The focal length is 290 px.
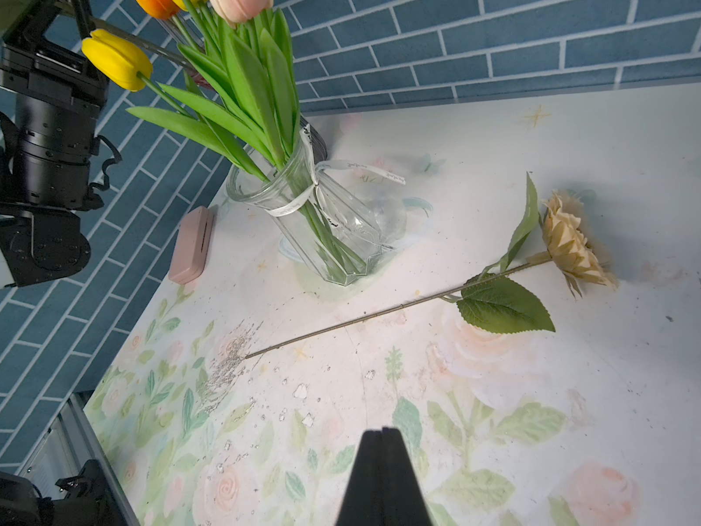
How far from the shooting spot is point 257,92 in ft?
0.704

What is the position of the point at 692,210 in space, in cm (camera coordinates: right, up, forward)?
(31.8, 4.6, 24.9)

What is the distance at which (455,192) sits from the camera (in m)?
0.391

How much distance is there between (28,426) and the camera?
63.1 cm

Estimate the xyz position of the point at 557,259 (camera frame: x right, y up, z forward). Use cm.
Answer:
(19.0, 0.3, 25.6)

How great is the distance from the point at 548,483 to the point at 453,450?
0.254 ft

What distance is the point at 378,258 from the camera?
0.403m

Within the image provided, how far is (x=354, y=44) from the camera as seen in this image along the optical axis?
19.53 inches

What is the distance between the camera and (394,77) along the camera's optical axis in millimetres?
511

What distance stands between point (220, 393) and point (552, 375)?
0.434m

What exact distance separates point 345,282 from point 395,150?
232mm

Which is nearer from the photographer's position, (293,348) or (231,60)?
(231,60)

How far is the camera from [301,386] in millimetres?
385

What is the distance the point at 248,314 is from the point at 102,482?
0.332 meters

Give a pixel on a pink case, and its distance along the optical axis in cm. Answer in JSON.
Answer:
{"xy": [191, 246], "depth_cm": 62.4}

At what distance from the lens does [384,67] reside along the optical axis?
19.90 inches

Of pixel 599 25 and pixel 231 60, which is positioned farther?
pixel 599 25

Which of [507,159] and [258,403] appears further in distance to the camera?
[258,403]
